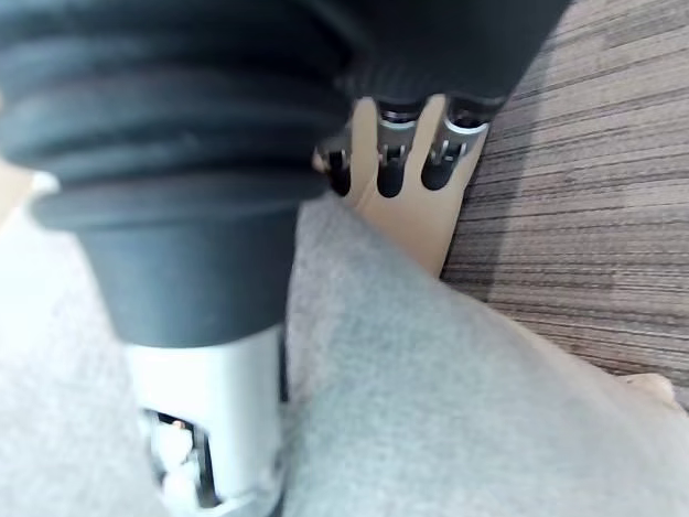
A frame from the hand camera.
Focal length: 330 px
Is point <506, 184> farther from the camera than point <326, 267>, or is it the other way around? Point <506, 184>
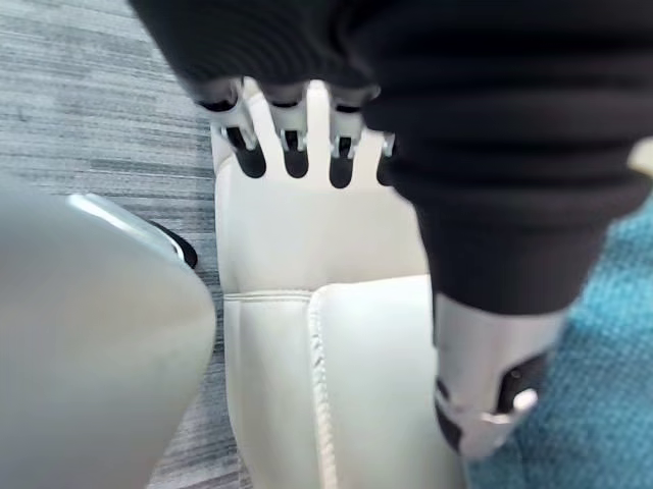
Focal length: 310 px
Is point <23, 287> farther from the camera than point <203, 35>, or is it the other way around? Point <23, 287>
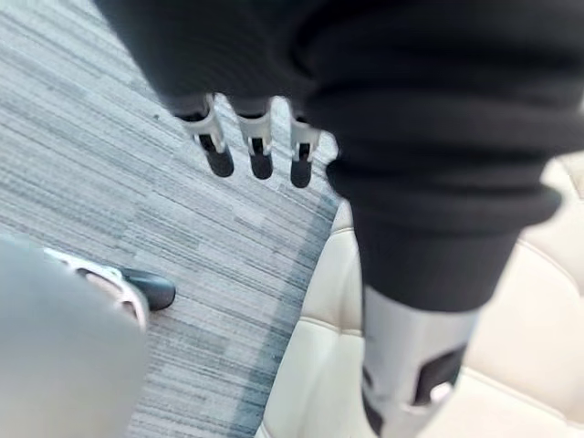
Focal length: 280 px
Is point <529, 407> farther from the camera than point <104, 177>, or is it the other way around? Point <104, 177>
